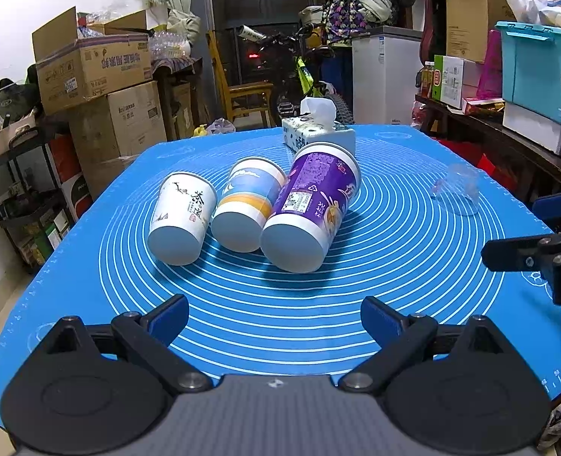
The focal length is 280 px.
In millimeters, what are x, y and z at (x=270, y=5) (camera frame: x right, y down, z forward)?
(-93, -2324, 2271)

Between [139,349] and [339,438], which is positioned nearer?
[339,438]

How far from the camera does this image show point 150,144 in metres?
1.063

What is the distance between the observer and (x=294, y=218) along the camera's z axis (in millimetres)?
208

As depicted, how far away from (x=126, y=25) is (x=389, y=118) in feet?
4.631

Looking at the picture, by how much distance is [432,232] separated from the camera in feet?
0.880

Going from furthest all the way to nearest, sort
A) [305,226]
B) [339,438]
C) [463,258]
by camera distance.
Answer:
[463,258] > [305,226] > [339,438]

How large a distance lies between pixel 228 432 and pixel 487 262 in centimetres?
15.5

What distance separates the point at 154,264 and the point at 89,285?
2.95 inches

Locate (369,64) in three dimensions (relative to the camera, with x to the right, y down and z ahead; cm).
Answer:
(53.3, -97.5, 141.2)

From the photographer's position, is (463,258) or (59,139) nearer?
(463,258)

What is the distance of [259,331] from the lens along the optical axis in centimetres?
18.8

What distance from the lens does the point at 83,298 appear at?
0.215 meters

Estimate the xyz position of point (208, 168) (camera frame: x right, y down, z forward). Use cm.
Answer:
(-12.0, -10.0, 45.7)

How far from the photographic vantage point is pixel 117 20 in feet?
2.769

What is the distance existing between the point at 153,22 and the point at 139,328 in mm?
2162

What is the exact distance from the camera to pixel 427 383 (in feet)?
0.169

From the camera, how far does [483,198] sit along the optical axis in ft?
1.048

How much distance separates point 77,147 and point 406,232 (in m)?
1.131

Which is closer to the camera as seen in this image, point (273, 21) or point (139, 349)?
point (139, 349)

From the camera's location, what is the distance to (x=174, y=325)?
0.388 ft

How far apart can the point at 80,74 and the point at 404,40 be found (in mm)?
1450

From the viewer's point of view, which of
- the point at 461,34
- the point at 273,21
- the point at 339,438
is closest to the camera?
the point at 339,438
